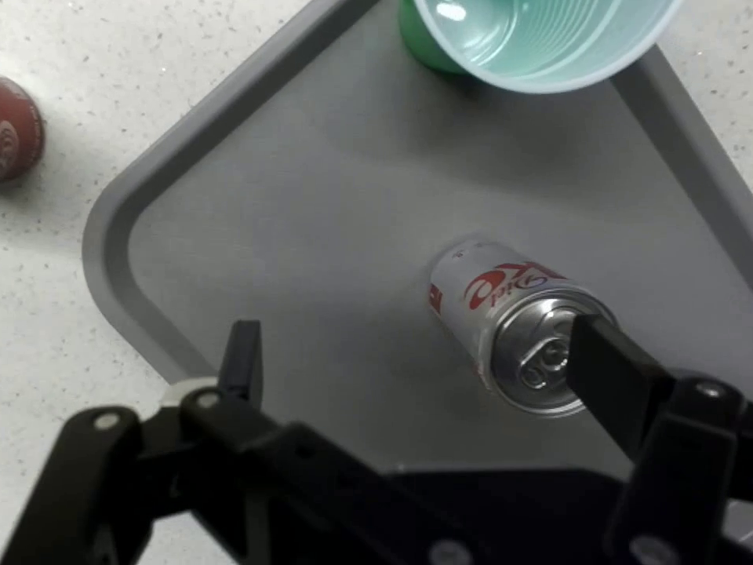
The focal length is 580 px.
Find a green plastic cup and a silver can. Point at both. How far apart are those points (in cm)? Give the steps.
Green plastic cup: at (538, 45), depth: about 26.2 cm
Silver can: at (507, 304), depth: about 23.0 cm
Difference in the image plane: about 11.9 cm
Depth difference = 26.2 - 23.0 = 3.2 cm
Total distance = sqrt(difference in the image plane^2 + depth difference^2) = sqrt(11.9^2 + 3.2^2) = 12.3 cm
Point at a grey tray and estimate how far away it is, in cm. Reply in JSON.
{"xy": [350, 158], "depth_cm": 31.0}
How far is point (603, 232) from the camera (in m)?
0.32
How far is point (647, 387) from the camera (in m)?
0.13
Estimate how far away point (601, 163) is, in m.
0.31
